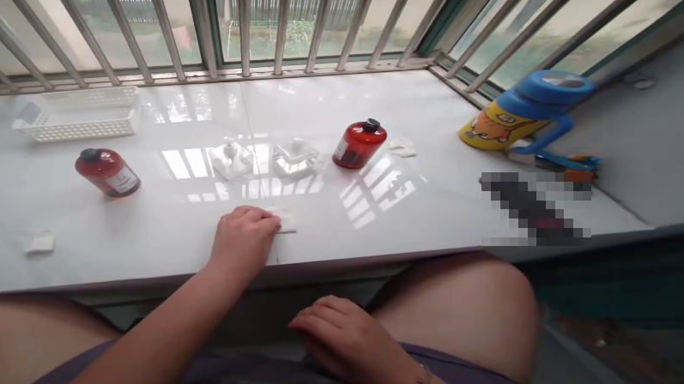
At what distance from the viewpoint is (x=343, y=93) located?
2.790 feet

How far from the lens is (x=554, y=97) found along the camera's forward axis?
579 millimetres

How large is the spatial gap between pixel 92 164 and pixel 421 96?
0.906 metres

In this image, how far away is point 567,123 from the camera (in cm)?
61.1

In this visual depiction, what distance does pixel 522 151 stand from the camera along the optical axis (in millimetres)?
697

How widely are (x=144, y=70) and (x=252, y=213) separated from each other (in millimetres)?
632

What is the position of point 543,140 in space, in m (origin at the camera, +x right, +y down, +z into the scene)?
(0.364, -0.141, 0.654)

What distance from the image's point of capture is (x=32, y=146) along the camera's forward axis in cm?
42.0

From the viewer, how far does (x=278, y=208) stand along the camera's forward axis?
496 millimetres

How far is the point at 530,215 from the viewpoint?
62.3 centimetres

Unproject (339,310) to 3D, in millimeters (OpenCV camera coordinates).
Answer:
(-12, 206, 429)

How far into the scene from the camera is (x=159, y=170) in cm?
148.1

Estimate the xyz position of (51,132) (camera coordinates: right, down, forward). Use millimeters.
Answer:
(-629, -155, 401)

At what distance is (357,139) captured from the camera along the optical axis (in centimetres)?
51.9
